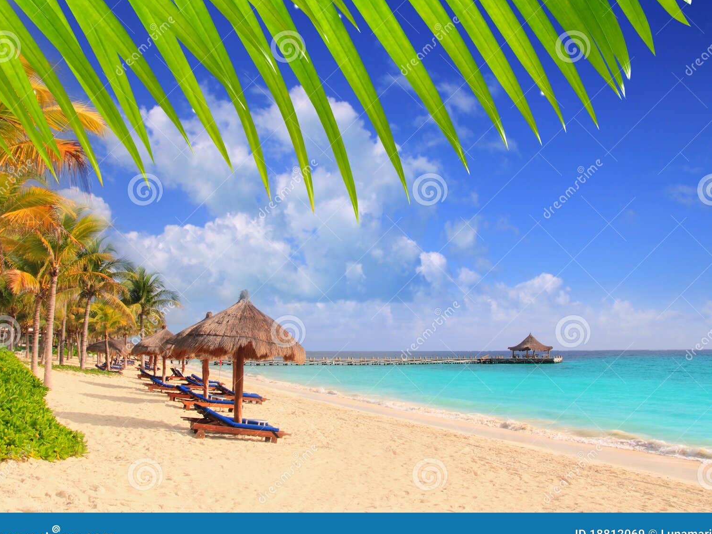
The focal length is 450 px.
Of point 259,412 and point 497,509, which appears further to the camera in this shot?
point 259,412

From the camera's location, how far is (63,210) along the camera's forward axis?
10134 mm

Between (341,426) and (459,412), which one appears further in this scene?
(459,412)

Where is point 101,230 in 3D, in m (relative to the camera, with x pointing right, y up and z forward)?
(-8.46, 1.19, 15.14)

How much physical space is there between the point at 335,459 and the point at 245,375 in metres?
44.8

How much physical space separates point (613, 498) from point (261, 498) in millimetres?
6452

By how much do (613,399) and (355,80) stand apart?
35.0 m

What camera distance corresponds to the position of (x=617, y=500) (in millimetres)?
8228

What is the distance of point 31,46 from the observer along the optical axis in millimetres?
296

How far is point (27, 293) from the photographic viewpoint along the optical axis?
2642 centimetres

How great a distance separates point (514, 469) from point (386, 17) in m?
11.5

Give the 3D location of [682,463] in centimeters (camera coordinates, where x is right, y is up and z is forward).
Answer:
(905, -545, 1242)

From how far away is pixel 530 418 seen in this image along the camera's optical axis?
21792 millimetres

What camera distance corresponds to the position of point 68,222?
1517 cm

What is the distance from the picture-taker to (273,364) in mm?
77107

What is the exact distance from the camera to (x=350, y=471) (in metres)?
8.55

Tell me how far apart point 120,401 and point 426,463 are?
9.89m

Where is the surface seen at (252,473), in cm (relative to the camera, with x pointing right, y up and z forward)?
(-173, -344, 754)

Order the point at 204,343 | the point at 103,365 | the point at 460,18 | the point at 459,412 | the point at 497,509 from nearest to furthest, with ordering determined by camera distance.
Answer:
the point at 460,18, the point at 497,509, the point at 204,343, the point at 459,412, the point at 103,365

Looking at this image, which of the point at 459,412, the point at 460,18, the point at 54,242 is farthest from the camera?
the point at 459,412

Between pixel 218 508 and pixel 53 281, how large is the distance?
11751mm

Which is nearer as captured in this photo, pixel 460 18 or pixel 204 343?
pixel 460 18

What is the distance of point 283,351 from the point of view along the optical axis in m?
10.5
